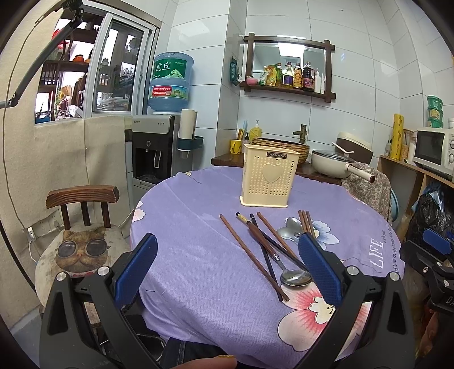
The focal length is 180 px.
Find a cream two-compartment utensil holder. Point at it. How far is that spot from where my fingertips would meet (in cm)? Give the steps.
Where the fingertips would meet: pixel (226, 229), depth ≈ 13.1 cm
Cream two-compartment utensil holder: pixel (270, 168), depth ≈ 43.0 cm
Forward = object depth - fingertip depth = 43.0 - 13.1 = 29.9 cm
Right of the fingertips ≈ 11.0 cm
Down from the fingertips ≈ -7.3 cm
Distance = √(forward² + right² + down²) = √(29.9² + 11.0² + (-7.3)²) = 32.7 cm
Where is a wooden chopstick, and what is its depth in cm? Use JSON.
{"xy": [252, 258], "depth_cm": 26.7}
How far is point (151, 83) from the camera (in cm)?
88.0
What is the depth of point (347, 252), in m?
0.270
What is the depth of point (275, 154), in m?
0.418
